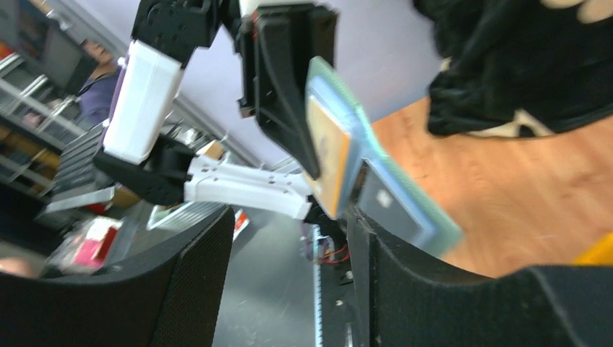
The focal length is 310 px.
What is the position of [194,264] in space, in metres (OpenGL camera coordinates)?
(-0.033, -0.028, -0.094)

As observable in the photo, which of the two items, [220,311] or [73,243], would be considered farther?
[73,243]

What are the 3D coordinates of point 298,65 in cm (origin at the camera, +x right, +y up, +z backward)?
(-0.4, 8.6, -25.2)

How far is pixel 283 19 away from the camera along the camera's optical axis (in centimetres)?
22.0

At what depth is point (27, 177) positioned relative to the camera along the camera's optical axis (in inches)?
149.03

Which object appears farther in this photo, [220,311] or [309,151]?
[220,311]

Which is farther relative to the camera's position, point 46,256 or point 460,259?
point 46,256

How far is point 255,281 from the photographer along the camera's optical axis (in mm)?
685

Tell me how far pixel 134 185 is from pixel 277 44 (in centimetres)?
32.0

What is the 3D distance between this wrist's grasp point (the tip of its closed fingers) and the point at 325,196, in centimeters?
10.3

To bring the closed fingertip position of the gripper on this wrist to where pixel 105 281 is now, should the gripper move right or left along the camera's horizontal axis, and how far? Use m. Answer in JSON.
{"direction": "left", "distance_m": 0.030}

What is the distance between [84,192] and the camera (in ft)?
2.084

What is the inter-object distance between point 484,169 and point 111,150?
0.562m

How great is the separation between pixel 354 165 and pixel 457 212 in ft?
1.227

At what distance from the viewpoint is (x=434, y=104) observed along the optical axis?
61.3cm

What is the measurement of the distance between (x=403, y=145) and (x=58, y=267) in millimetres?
3691

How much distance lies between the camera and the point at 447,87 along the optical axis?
0.569 metres

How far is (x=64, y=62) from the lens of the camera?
57.7cm

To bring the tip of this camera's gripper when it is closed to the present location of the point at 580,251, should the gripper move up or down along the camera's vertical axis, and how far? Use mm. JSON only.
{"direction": "down", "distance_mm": 79}

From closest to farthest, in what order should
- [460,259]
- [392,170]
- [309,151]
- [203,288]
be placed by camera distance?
[203,288]
[392,170]
[309,151]
[460,259]

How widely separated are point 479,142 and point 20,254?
13.883ft

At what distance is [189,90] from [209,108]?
6.1 cm

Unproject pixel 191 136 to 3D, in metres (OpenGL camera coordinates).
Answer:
(-0.283, 0.087, -0.786)

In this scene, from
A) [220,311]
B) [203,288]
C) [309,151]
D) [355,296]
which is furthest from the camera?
[220,311]

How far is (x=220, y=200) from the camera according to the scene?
0.485 metres

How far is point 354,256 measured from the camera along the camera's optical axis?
12.8 cm

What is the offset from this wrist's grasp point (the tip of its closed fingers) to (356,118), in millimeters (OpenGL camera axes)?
(39, 52, -44)
